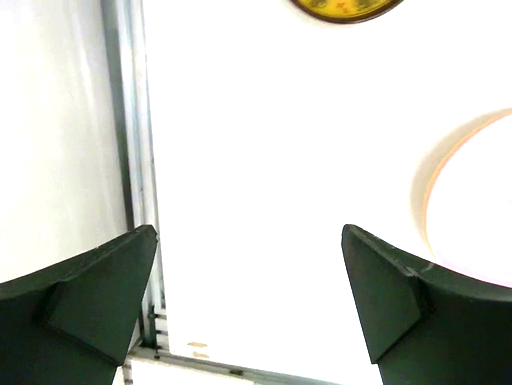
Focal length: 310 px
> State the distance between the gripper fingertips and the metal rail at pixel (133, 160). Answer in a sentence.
The metal rail at pixel (133, 160) is 30.8 centimeters away.
